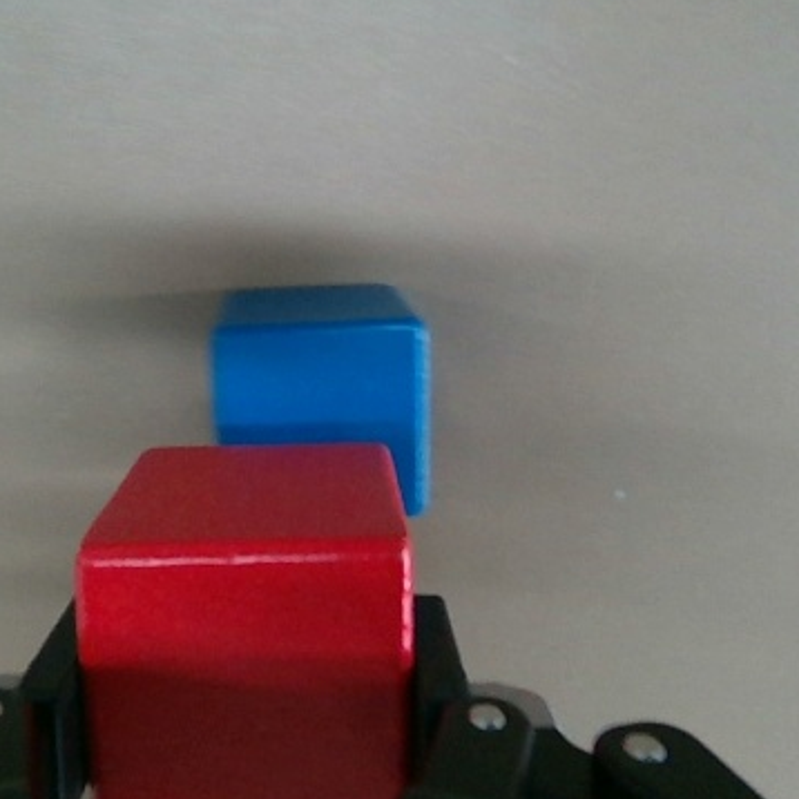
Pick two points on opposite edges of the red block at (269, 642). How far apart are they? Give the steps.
True span ≈ 4.8 cm
Edge pixels: (82, 646), (412, 640)
Span in pixels = sqrt((412 - 82)^2 + (646 - 640)^2) = 330 px
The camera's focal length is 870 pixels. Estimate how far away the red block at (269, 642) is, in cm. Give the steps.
Distance from the camera = focal length * true span / span in pixels = 870 * 4.8 / 330 = 12.7 cm
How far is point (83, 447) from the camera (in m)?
0.248
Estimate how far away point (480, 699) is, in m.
0.118
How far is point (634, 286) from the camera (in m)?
0.247
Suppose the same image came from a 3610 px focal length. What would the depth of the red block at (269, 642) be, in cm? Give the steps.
Distance from the camera = focal length * true span / span in pixels = 3610 * 4.8 / 330 = 52.5 cm
